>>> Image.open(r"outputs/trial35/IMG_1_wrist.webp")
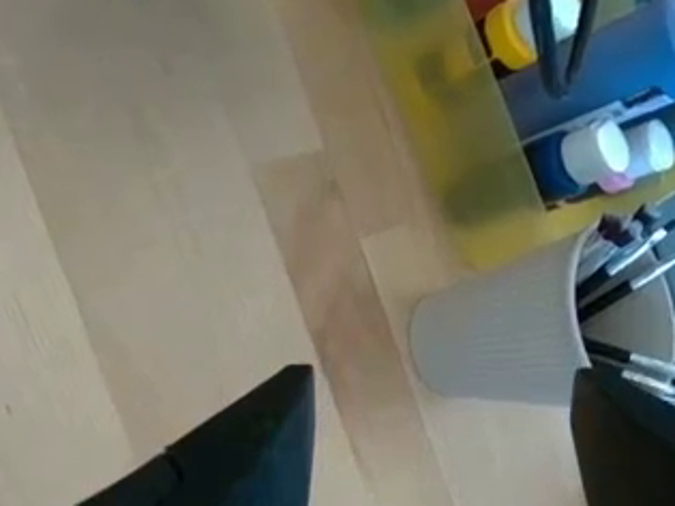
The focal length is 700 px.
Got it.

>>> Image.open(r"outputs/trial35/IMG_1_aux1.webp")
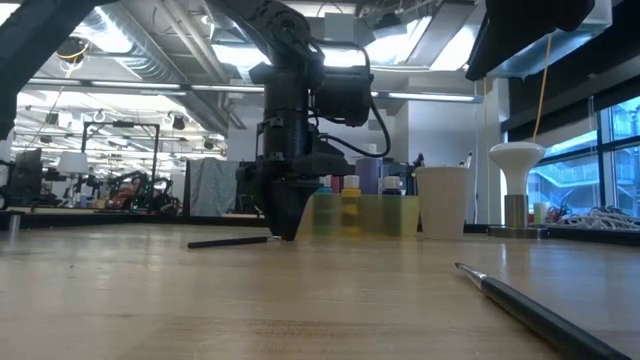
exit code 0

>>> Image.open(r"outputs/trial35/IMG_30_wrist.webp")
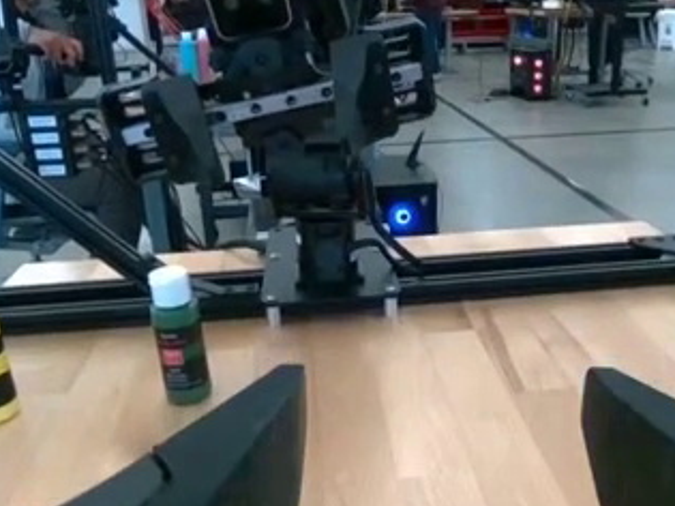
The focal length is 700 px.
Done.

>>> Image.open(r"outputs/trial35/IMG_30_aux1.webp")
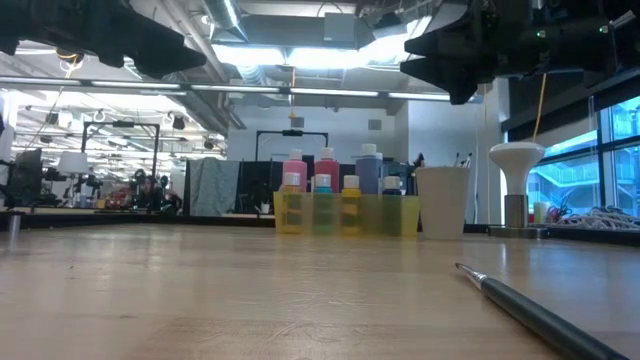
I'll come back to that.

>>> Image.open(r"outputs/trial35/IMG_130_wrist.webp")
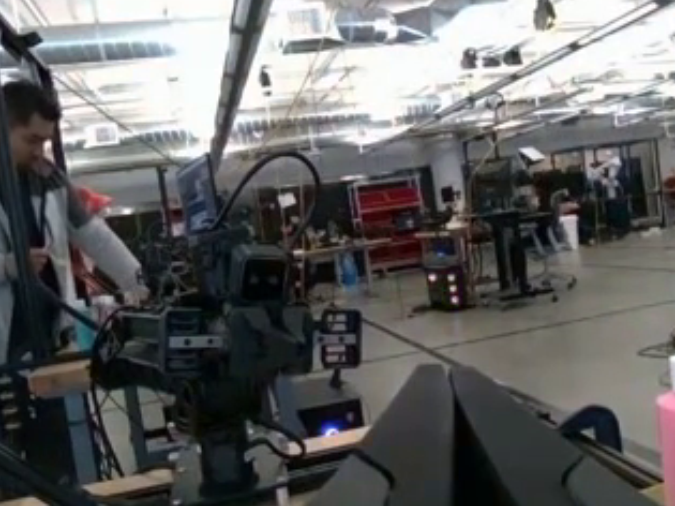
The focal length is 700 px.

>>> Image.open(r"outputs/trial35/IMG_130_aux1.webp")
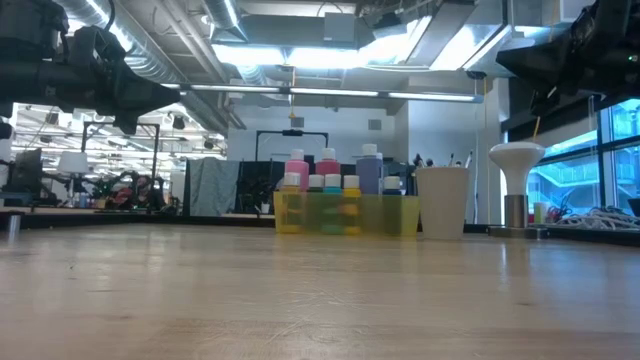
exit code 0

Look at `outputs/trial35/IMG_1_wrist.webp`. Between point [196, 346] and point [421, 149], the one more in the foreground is point [196, 346].
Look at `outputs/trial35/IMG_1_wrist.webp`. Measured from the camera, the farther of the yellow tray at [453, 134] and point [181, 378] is the yellow tray at [453, 134].
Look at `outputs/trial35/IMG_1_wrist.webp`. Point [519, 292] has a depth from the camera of 29.6 cm.
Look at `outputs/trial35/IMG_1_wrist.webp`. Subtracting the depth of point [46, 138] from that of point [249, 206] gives 4.7 cm.
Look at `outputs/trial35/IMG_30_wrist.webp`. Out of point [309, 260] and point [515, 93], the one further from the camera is point [515, 93].
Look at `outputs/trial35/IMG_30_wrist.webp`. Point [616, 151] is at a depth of 458.4 cm.
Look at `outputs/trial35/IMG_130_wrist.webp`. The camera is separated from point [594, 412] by 75.3 cm.
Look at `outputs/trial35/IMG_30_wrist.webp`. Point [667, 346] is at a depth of 55.1 cm.
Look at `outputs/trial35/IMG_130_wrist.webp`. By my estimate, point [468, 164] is 613.9 cm from the camera.
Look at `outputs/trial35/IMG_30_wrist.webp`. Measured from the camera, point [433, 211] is 243.6 cm away.
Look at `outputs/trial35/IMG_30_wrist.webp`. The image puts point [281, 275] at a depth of 67.6 cm.
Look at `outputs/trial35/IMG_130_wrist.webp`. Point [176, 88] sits 578.1 cm from the camera.
